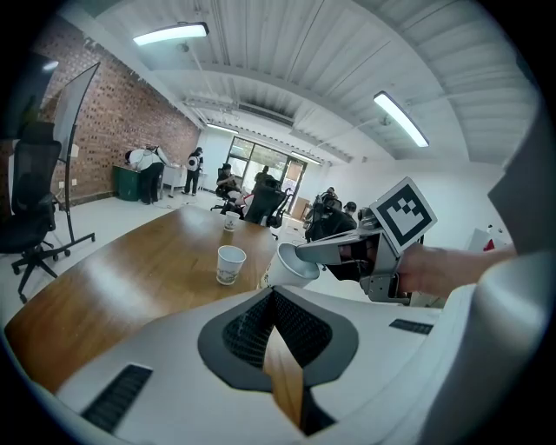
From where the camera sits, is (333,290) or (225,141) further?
(225,141)

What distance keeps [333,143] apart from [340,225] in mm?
3101

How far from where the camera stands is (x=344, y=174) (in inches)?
166.87

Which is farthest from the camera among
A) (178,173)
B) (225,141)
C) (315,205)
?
(225,141)

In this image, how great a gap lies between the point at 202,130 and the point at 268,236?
590.6 centimetres

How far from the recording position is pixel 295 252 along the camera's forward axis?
8.14 inches

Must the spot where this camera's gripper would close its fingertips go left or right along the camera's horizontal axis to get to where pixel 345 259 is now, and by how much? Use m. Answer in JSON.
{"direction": "right", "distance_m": 0.087}

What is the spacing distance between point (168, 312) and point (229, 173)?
323.0 cm

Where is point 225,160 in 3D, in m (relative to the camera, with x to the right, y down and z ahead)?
(-1.901, -2.247, 4.770)

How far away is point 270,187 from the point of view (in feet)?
4.80

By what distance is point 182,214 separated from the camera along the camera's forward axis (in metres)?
0.63

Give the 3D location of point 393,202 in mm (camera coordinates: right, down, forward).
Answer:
(133, -17, 114)

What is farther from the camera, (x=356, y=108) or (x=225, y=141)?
(x=225, y=141)

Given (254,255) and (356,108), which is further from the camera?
(356,108)

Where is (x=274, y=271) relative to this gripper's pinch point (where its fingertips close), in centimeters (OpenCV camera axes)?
(-0.7, 2.3, 6.5)

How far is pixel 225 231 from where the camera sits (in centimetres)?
63.8

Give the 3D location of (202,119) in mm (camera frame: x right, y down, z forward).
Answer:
(-2606, -3605, 3815)

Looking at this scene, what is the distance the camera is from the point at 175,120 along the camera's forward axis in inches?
108.31

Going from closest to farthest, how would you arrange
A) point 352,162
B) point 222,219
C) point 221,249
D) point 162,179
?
point 221,249 < point 222,219 < point 162,179 < point 352,162

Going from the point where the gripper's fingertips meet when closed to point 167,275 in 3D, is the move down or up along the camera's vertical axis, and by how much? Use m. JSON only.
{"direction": "down", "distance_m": 0.094}

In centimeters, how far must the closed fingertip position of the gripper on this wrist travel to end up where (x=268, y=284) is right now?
8.6

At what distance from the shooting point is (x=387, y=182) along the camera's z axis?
101.46 inches

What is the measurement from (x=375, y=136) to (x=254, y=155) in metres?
4.01

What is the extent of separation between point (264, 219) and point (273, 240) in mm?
964

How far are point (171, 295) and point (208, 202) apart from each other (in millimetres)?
3832

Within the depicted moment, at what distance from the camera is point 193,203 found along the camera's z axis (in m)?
3.08

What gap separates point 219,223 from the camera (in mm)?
700
